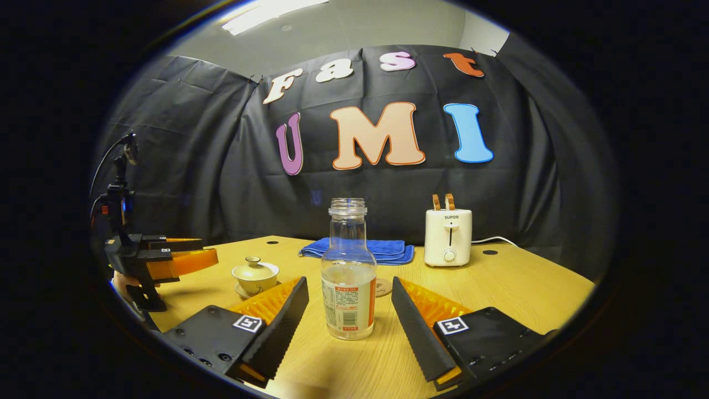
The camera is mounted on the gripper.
Need depth of the spot at pixel <483, 127> from the camera. A rough figure will do.
About 518 mm
Checking: how far is the spot at pixel <350, 294> from my camera right now? A rough figure will do.
About 153 mm
Depth estimate for the spot at pixel <347, 235>, please. A rough figure will do.
About 168 mm
